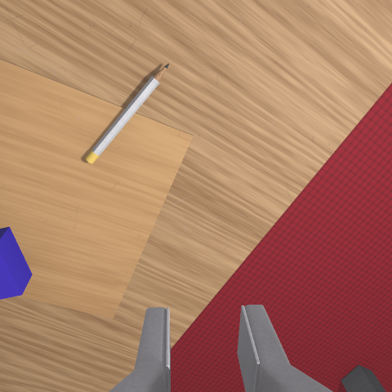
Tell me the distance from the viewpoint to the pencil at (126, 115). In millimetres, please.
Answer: 271mm
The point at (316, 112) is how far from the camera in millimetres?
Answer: 301mm
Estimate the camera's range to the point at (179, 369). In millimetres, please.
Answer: 1343mm
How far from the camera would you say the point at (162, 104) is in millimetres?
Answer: 281mm
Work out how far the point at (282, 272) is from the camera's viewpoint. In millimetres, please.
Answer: 1194mm
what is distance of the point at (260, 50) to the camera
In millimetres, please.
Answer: 273mm
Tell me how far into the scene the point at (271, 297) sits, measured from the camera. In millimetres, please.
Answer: 1238mm
